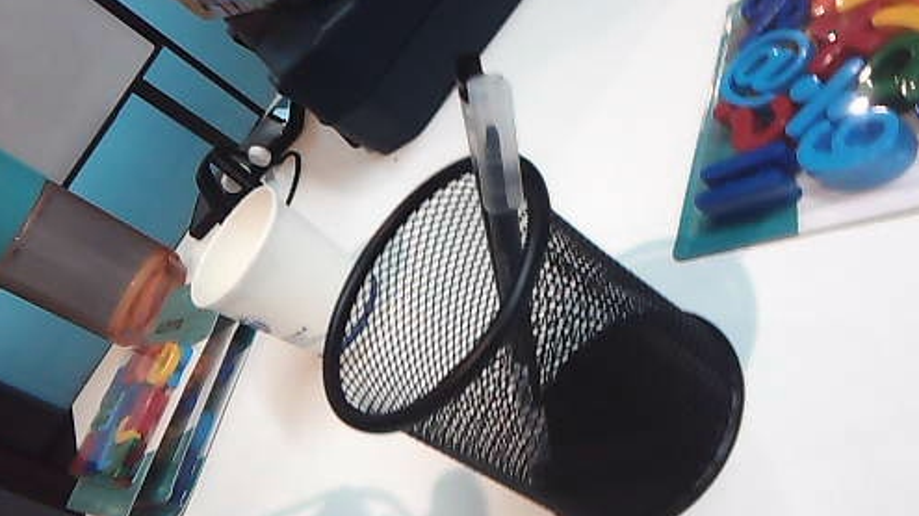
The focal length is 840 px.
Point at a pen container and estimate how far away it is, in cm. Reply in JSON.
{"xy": [574, 387], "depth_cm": 23.3}
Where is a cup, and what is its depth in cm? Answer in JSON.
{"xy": [270, 270], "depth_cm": 40.6}
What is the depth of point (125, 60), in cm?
240.1
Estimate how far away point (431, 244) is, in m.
0.277
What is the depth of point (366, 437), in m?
0.411
